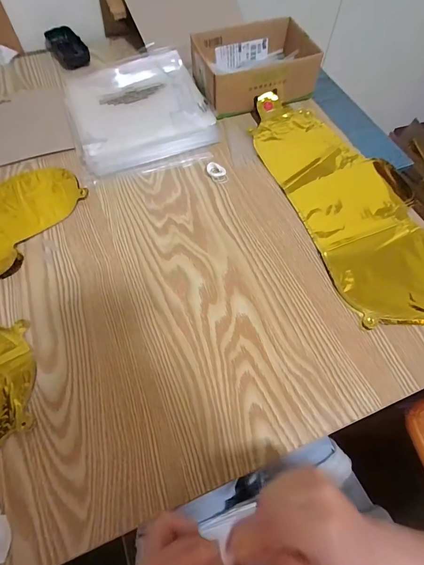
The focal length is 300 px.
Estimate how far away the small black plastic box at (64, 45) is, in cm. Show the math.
Edge pixels: (51, 29), (84, 67)
Actual size ~ 9.7 cm
Size in the image = sqrt((84 - 51)**2 + (67 - 29)**2) = 50 px
Depth = focal length * actual size / size in the image = 300 * 9.7 / 50 = 58.2 cm
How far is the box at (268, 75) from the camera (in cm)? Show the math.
Edge pixels: (193, 77), (322, 51)
Actual size ~ 22.5 cm
Size in the image = sqrt((322 - 193)**2 + (77 - 51)**2) = 132 px
Depth = focal length * actual size / size in the image = 300 * 22.5 / 132 = 51.1 cm
